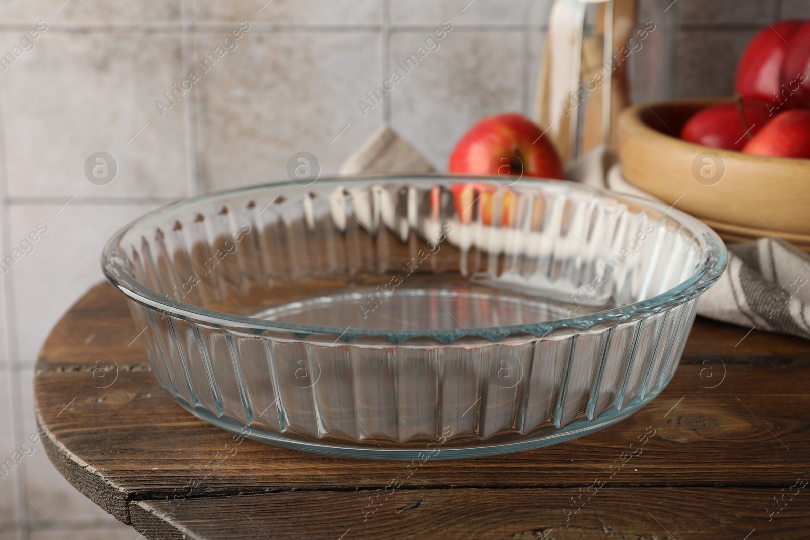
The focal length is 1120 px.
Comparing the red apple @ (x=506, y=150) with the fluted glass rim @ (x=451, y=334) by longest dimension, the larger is the fluted glass rim.
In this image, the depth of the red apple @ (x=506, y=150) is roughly 69.3 cm.
